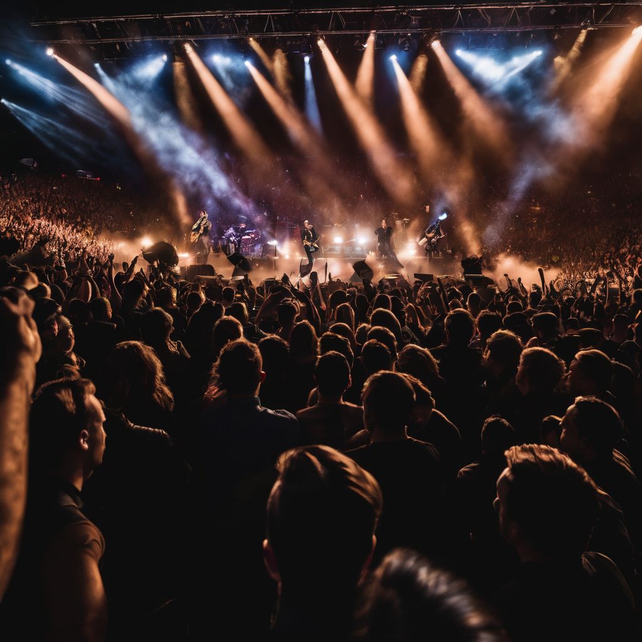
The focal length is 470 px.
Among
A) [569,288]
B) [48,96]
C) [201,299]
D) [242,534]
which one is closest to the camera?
[242,534]

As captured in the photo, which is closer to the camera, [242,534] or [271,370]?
[242,534]

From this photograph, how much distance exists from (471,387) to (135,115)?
896 inches

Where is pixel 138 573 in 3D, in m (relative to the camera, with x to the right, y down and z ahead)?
(-0.76, 1.05, 1.95)

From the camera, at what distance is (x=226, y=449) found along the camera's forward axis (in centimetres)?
237

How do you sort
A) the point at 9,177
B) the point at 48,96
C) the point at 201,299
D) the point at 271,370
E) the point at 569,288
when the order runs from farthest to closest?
the point at 48,96
the point at 9,177
the point at 569,288
the point at 201,299
the point at 271,370

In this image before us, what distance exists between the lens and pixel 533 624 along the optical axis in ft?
4.13

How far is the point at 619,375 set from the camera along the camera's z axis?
3723 mm

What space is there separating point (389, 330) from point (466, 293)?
7.19 metres

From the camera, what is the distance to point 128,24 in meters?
14.2

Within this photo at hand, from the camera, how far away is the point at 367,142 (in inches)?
986

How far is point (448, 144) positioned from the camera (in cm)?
2342

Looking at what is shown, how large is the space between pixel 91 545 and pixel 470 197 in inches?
1016

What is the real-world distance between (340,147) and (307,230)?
8.80 metres

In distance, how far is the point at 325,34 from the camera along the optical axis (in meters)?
14.4

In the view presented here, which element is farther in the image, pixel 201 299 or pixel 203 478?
pixel 201 299

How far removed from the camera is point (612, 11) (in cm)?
1312

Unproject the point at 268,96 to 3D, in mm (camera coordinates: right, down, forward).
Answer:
(-2383, -10110, 21047)

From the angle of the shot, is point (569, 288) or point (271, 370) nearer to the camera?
point (271, 370)

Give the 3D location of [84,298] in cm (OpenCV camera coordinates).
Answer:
(-267, -26, 528)

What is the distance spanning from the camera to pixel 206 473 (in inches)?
95.3

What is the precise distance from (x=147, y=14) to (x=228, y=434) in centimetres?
1513

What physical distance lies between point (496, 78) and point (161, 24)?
41.3 ft
